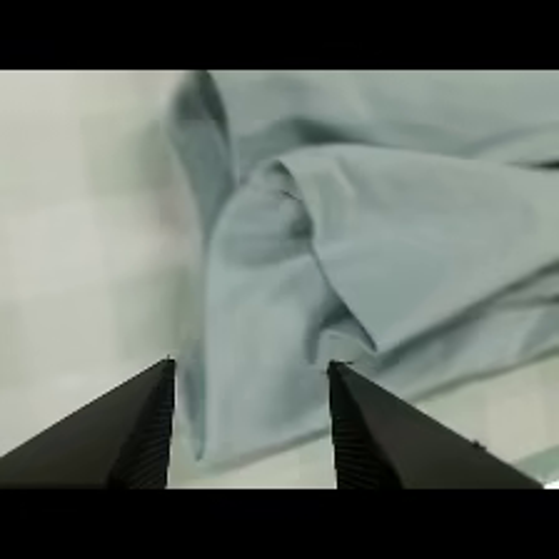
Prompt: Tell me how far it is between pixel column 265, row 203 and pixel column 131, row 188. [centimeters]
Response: 6.4 centimeters

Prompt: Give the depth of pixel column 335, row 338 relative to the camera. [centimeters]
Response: 30.6 centimeters

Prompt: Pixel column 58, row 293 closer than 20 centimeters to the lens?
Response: no

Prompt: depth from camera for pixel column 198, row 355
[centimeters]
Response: 28.5 centimeters

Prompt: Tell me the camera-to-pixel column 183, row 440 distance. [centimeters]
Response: 28.5 centimeters

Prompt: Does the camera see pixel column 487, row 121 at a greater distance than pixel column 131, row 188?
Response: yes

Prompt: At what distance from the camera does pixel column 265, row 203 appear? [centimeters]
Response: 29.0 centimeters

